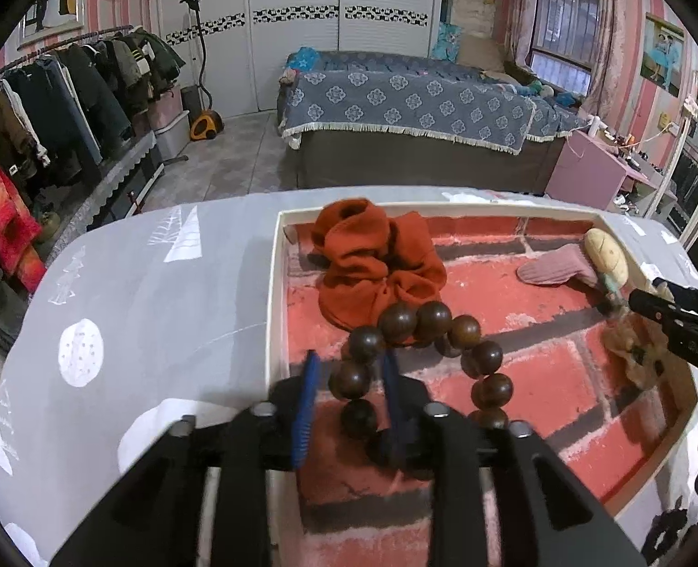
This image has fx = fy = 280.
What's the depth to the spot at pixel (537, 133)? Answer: Close to 1.22 m.
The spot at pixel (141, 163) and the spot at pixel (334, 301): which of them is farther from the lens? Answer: Looks like the spot at pixel (141, 163).
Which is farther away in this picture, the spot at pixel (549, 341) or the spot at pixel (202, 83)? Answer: The spot at pixel (202, 83) sits farther back.
